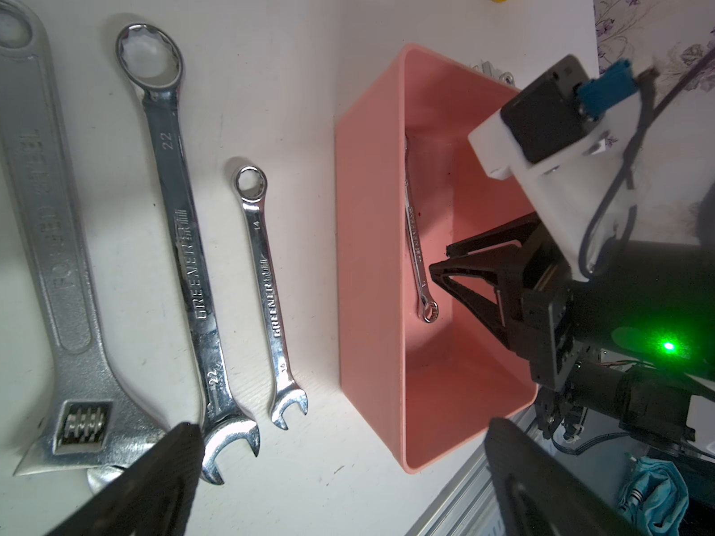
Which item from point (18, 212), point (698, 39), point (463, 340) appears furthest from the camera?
point (698, 39)

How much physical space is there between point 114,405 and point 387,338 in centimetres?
15.4

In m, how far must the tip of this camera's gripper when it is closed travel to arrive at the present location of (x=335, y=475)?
0.194

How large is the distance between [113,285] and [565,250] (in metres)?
0.243

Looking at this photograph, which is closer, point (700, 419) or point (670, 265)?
point (670, 265)

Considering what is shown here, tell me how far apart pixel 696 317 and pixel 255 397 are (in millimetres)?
245

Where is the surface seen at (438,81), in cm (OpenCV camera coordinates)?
(5.0, -11.0, 18.9)

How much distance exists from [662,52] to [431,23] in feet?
1.676

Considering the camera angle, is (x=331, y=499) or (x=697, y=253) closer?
(x=697, y=253)

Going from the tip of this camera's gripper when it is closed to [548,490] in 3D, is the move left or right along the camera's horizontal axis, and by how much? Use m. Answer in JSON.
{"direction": "right", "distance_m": 0.046}

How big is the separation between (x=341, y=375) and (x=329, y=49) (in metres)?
0.238

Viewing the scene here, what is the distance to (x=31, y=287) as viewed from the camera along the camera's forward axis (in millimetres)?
142

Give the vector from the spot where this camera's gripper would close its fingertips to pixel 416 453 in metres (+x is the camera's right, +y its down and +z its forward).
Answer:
(0.041, 0.062, 0.101)

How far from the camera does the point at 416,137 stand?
273 mm

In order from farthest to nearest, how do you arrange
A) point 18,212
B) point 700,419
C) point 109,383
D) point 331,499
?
point 700,419 > point 331,499 > point 109,383 > point 18,212

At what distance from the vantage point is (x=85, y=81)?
0.148 meters

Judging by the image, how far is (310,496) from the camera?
0.241 m

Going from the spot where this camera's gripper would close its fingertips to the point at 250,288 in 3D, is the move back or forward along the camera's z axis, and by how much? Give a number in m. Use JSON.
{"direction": "forward", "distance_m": 0.107}

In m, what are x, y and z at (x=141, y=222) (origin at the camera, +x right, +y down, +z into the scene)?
(-0.122, -0.024, 0.166)

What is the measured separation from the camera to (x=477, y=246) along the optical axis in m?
0.236

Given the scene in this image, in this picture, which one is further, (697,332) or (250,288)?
(250,288)

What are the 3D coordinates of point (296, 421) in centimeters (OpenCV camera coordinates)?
(-4.7, 10.9, 22.8)

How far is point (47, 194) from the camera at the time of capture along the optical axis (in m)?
0.140

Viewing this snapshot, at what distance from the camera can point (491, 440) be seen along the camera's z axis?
0.095 m

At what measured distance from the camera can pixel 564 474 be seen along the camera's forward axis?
71 mm

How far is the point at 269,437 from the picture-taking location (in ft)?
0.714

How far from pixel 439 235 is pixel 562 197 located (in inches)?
6.04
